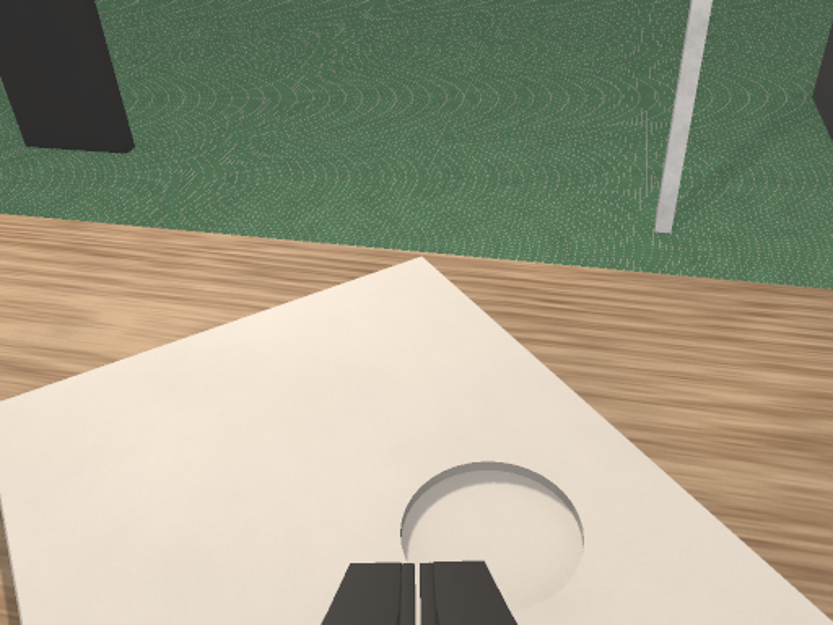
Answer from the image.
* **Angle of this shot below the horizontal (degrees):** 36 deg
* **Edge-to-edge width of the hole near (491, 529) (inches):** 1.6 inches
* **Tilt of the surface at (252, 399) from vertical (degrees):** 90 deg
